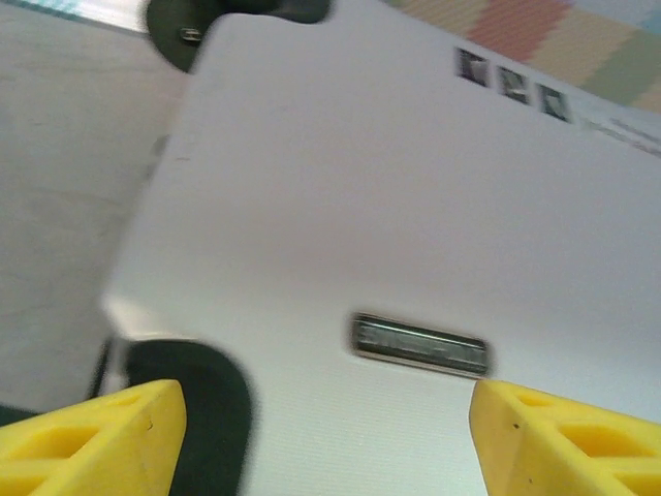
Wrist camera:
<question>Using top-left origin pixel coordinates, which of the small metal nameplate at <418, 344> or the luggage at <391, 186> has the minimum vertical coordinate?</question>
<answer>The luggage</answer>
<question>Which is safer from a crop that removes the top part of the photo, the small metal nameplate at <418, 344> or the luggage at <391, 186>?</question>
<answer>The small metal nameplate</answer>
